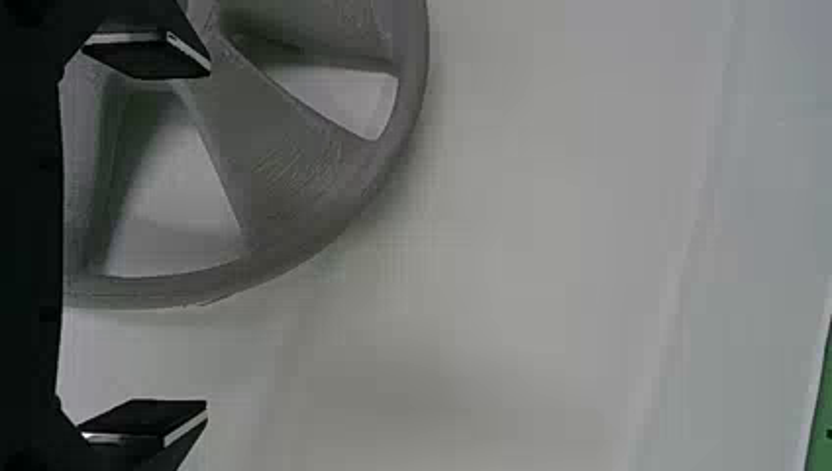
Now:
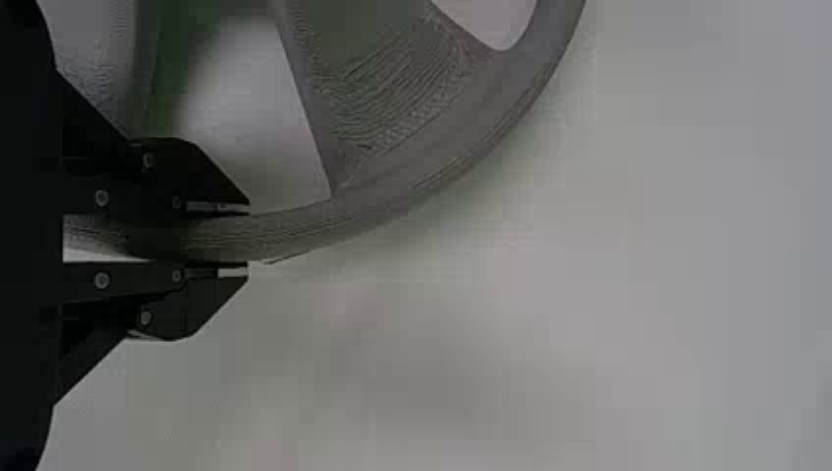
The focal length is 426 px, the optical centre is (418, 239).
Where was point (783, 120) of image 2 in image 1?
[595, 151]
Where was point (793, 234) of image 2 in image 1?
[620, 233]
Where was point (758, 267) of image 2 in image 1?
[598, 263]
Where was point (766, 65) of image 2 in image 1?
[573, 113]
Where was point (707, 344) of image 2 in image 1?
[569, 328]
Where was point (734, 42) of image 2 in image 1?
[546, 100]
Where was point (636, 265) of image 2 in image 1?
[501, 279]
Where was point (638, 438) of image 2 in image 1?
[529, 411]
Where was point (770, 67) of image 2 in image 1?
[576, 114]
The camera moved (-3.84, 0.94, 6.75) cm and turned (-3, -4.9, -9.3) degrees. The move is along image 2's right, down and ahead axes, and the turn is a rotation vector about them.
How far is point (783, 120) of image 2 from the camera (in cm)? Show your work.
In image 1: (595, 151)
Lens distortion: small
Without the rotation = (595, 151) rotated by (3, 4.9, 9.3) degrees = (656, 158)
Parallax in x = 656 − 783 = -127 px
Pixels from centre = 656 − 418 = 238 px
Depth = (focal length × move right − pixels from centre × move ahead) ÷ parallax = (426 × (-3.84) − 238 × 6.75) ÷ (-127) = (-1635.84 − 1606.5) ÷ (-127) = -3242.34 ÷ (-127) = 25.5 cm
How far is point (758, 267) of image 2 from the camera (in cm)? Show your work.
In image 1: (598, 263)
Lens distortion: small
Without the rotation = (598, 263) rotated by (3, 4.9, 9.3) degrees = (637, 274)
Parallax in x = 637 − 758 = -121 px
Pixels from centre = 637 − 418 = 219 px
Depth = (focal length × move right − pixels from centre × move ahead) ÷ parallax = (426 × (-3.84) − 219 × 6.75) ÷ (-121) = (-1635.84 − 1478.25) ÷ (-121) = -3114.09 ÷ (-121) = 25.7 cm
